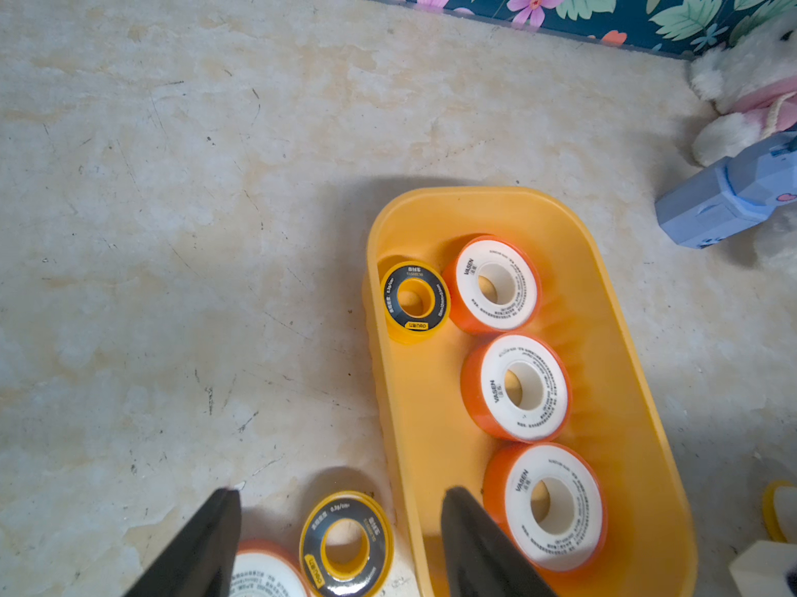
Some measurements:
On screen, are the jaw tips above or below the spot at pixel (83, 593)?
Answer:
above
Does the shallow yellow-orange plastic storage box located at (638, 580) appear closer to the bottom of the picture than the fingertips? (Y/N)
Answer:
Y
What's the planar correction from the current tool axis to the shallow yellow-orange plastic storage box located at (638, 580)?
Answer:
15.8 cm to the right, 12.1 cm down
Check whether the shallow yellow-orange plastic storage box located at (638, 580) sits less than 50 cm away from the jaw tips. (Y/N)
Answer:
Y
